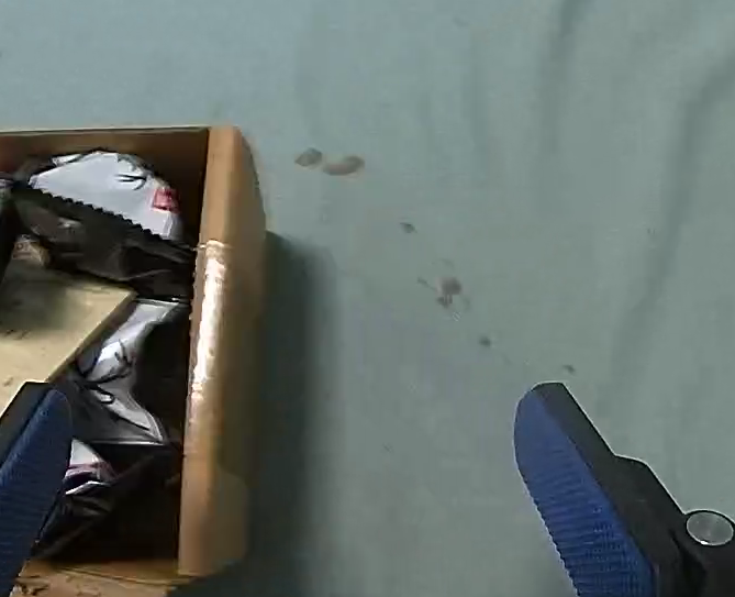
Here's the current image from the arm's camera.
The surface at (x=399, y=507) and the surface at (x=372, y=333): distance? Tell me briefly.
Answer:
Approximately 5.8 cm.
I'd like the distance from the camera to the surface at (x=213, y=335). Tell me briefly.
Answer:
Around 15.7 cm.
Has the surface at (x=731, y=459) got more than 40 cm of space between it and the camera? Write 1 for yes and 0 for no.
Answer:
0
